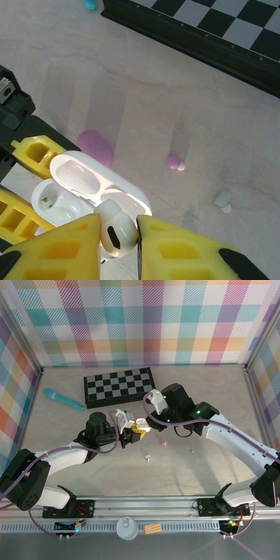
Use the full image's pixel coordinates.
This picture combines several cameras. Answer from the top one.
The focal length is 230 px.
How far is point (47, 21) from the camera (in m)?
0.437
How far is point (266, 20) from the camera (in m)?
0.315
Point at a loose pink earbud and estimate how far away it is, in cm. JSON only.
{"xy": [173, 161], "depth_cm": 30.5}
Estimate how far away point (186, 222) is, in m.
0.291
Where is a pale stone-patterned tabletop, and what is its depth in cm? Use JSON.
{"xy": [176, 81], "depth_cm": 35.4}
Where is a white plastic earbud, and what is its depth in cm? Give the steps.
Location: (119, 230)
Edge pixels: (102, 202), (127, 252)
Apparent size = sqrt((127 - 102)**2 + (252 - 202)**2) = 56 px
Real size ~ 2.2 cm
Depth = focal length * real size / apparent size = 230 * 2.2 / 56 = 9.0 cm
